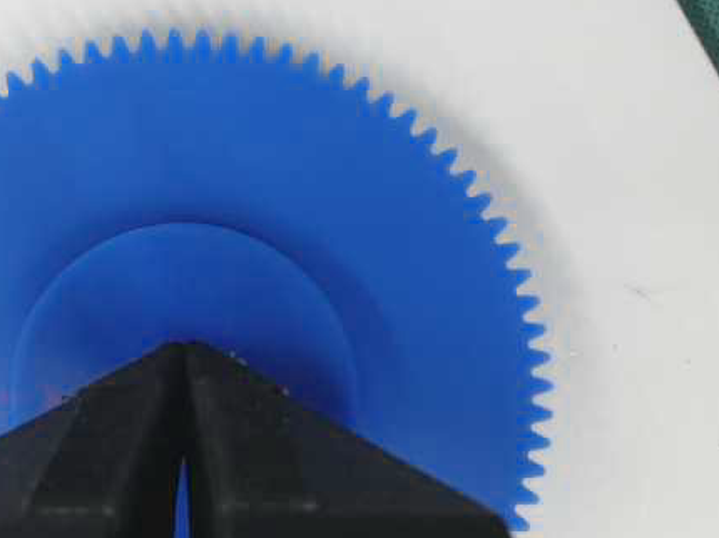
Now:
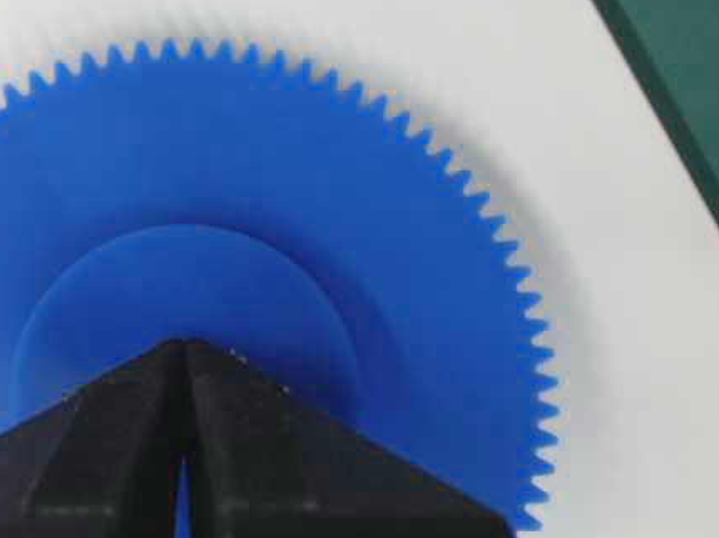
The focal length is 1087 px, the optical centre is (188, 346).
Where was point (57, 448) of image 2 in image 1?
on the gripper
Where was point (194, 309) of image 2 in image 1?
moved
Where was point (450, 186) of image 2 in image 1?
moved
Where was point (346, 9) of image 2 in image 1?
out of view
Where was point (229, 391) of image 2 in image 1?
on the gripper
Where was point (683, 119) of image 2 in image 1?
out of view
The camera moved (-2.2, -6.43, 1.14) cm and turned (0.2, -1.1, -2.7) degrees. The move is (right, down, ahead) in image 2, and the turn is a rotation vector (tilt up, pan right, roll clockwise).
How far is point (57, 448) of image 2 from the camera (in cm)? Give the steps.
Match in image 1: it moves with the camera, so can't triangulate
Depth: about 10.4 cm
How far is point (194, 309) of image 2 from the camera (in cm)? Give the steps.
Match in image 1: it moved, so can't triangulate
Depth: about 17.1 cm
